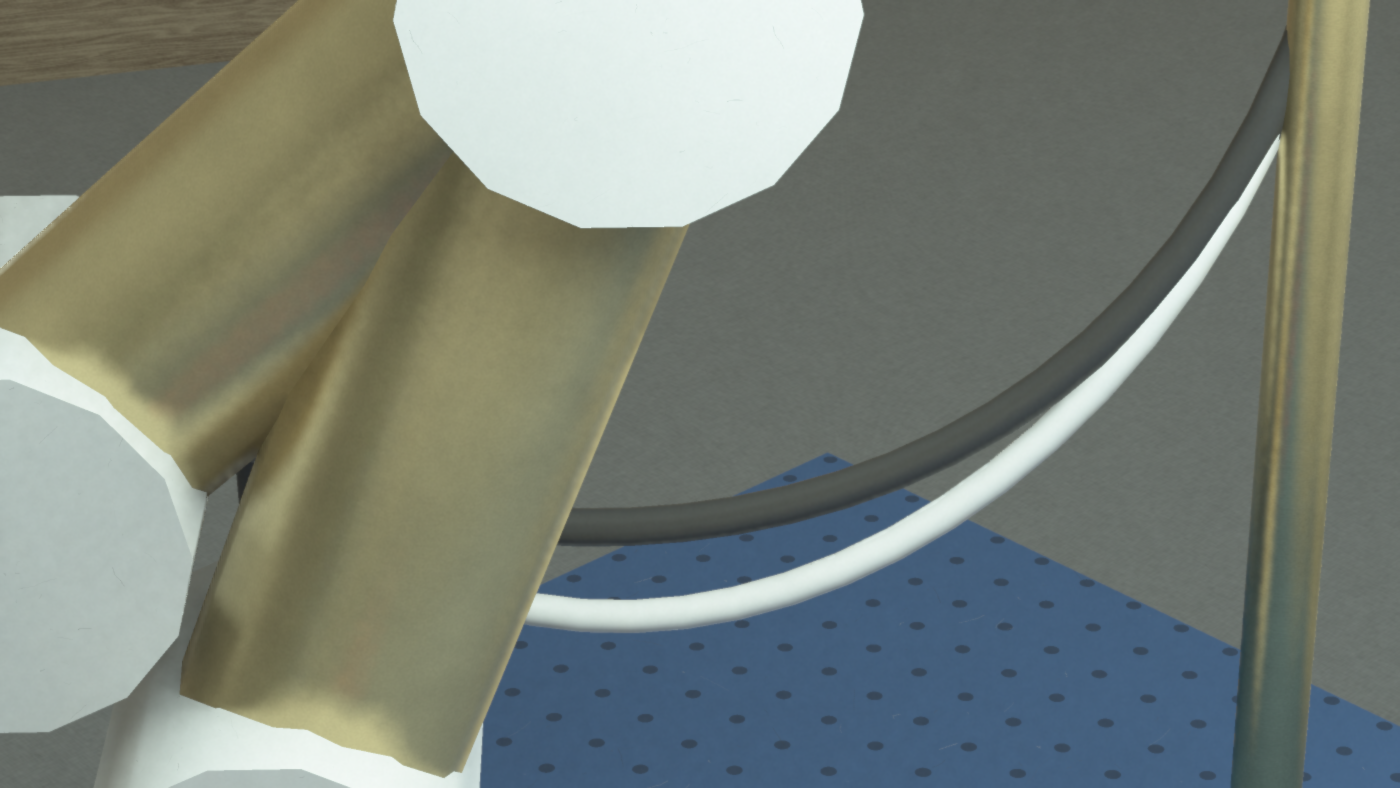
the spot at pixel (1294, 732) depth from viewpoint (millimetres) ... 1049
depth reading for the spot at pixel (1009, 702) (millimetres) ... 1314
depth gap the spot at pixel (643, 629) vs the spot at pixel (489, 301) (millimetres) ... 281
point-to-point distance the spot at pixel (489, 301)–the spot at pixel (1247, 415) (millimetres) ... 2354
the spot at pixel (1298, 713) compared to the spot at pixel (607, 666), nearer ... spot at pixel (1298, 713)
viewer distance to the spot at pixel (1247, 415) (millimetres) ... 3083
